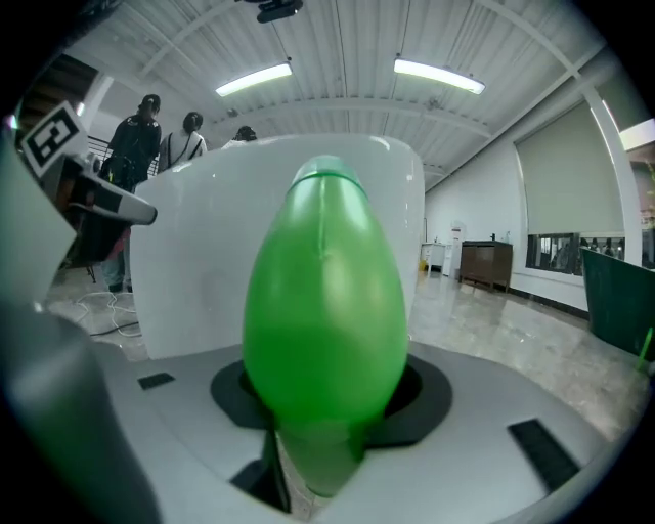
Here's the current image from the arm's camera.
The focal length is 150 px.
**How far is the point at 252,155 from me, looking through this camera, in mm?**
202 millimetres.

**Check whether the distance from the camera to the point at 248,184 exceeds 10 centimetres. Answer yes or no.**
Yes.

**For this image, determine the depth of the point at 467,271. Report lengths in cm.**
217.3 centimetres.

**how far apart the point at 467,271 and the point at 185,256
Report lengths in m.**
3.352 metres.

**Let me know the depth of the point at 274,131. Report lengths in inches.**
112.0 inches.

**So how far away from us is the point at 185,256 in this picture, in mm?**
244 millimetres.

